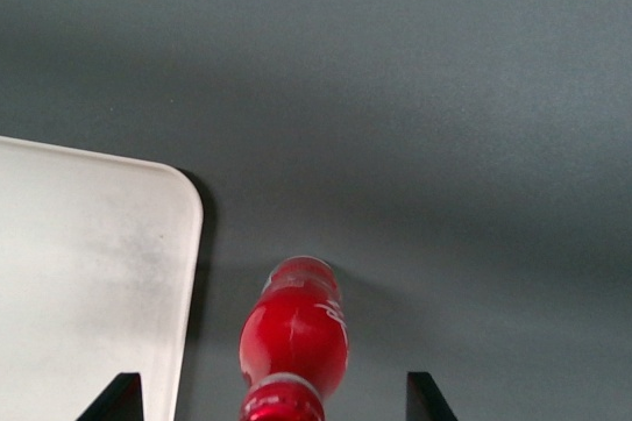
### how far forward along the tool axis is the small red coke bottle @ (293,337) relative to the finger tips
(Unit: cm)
2.7

